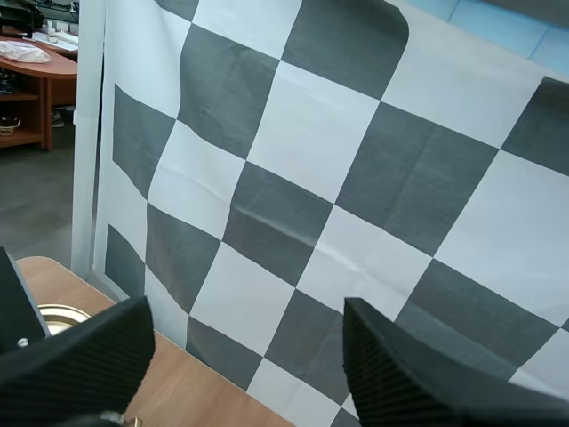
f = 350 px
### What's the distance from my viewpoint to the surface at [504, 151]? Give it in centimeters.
39 centimeters from the camera.

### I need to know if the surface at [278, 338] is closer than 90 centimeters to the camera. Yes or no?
yes

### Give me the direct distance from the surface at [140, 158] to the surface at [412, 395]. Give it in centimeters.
Around 65 centimeters, point to point.

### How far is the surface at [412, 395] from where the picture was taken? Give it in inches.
Depth: 3 inches.

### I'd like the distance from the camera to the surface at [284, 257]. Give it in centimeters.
Roughly 55 centimeters.

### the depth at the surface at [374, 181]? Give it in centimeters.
That's 46 centimeters.

